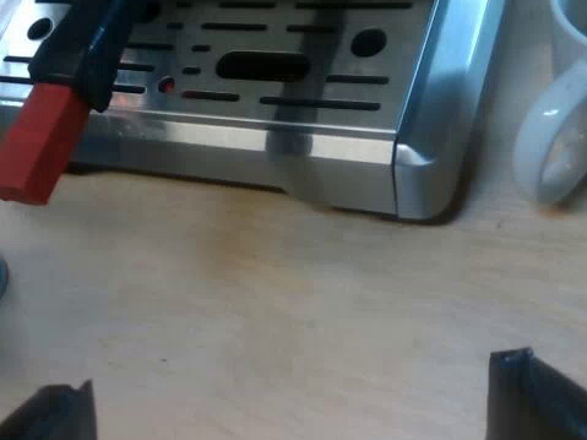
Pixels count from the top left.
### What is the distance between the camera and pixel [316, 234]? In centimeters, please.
42

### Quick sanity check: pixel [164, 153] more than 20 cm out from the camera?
yes

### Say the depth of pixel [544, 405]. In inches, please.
4

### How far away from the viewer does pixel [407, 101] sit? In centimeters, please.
37

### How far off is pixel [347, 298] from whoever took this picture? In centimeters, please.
39

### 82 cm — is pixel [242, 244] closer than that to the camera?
yes

